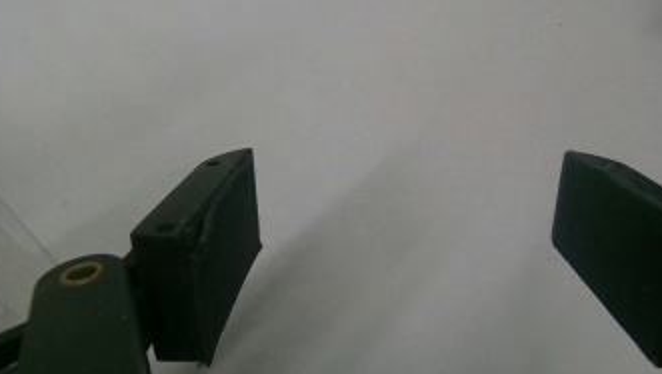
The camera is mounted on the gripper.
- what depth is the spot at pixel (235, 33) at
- 17.5 centimeters from the camera.
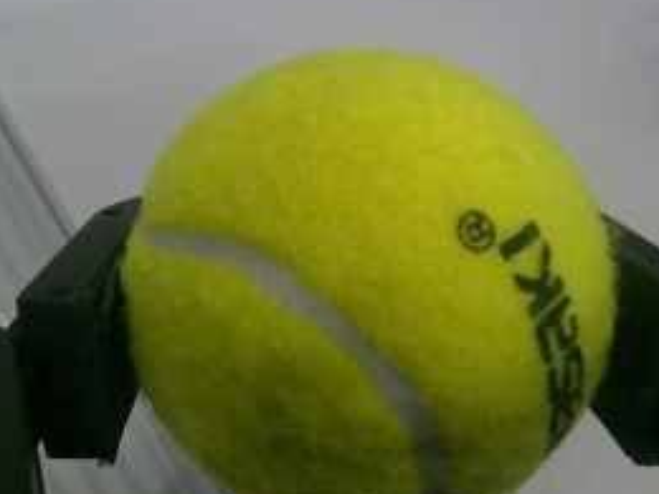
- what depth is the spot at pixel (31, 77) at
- 22.1 centimeters from the camera.
